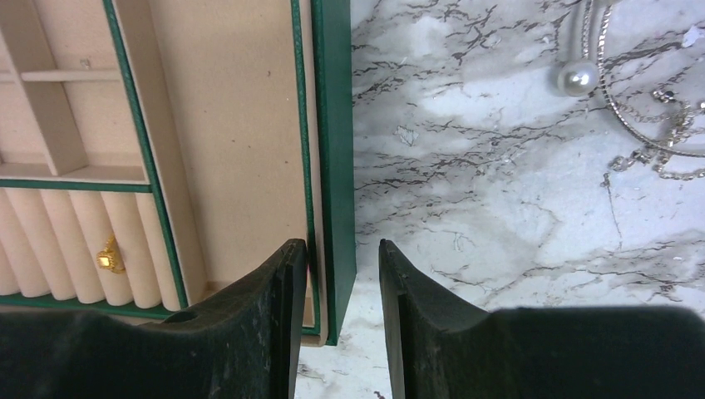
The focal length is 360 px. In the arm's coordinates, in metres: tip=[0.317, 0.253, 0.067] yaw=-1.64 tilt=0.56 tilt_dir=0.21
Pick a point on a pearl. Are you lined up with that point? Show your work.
Pearl: pixel (579, 75)
Spot straight below the gripper: (344, 241)
Offset right in the picture ≈ 0.094 m
Offset up in the picture ≈ 0.066 m
Picture right, in the arm's axes = (cos(yaw), sin(yaw)) = (cos(-1.64), sin(-1.64)) = (-0.069, -0.998)
Picture up, in the arm's axes = (-sin(yaw), cos(yaw)) = (0.998, -0.069)
Move = offset right × picture right + offset up × picture up = 0.094 × (-0.069, -0.998) + 0.066 × (0.998, -0.069) = (0.059, -0.098) m
New position = tip + move = (0.317, 0.253) + (0.059, -0.098) = (0.376, 0.155) m
Length of the move = √(0.059² + (-0.098)²) = 0.114 m
Lined up (within 0.02 m)? 0.114 ≥ 0.02, so no
